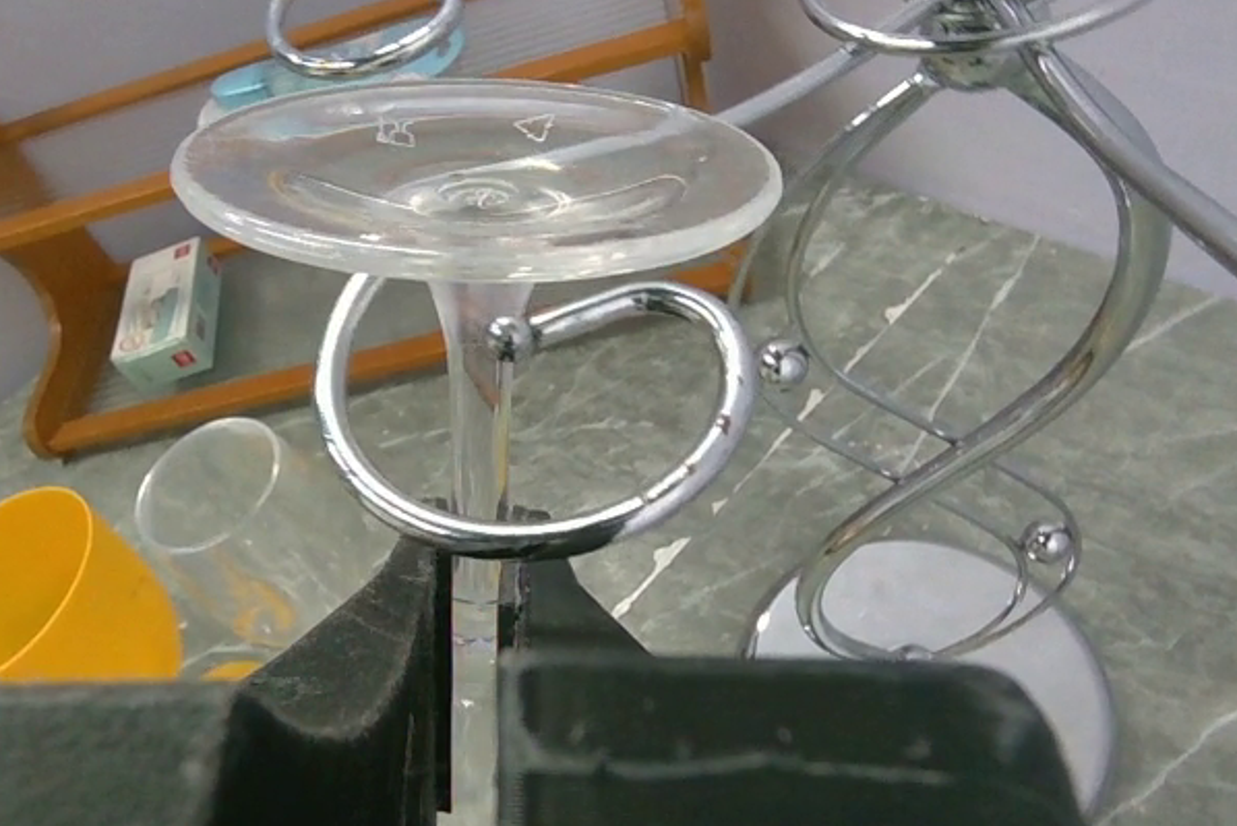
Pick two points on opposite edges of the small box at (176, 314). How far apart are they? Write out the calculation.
Physical size ≈ 6.7 cm
Endpoints: (120, 310), (213, 318)
Size in the image = √((213 - 120)² + (318 - 310)²) = 93 px
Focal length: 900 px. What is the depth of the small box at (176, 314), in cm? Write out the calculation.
Distance from the camera = focal length · physical size / size in the image = 900 · 6.7 / 93 = 64.8 cm
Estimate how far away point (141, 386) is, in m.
0.611
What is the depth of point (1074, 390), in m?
0.213
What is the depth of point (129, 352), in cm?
59.7
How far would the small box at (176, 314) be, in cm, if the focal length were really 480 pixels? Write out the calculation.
Distance from the camera = focal length · physical size / size in the image = 480 · 6.7 / 93 = 34.6 cm
